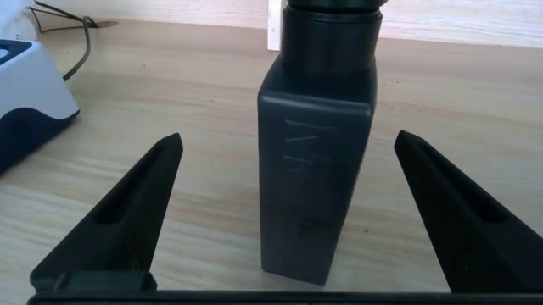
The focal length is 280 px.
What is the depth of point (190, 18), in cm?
49.9
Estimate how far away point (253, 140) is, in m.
0.232
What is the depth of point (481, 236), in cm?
7.2
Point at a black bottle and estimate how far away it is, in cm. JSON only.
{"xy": [317, 93], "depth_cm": 7.8}
